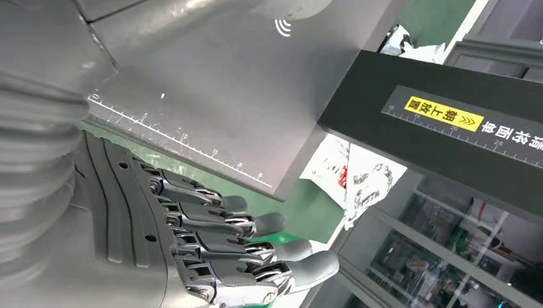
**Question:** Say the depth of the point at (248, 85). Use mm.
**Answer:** 367 mm.

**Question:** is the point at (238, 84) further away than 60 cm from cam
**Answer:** No.

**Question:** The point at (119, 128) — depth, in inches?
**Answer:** 11.1 in.

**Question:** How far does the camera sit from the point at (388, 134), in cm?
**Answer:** 42.4 cm.

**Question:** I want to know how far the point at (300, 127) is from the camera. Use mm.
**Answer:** 474 mm.

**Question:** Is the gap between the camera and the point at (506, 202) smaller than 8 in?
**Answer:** No.

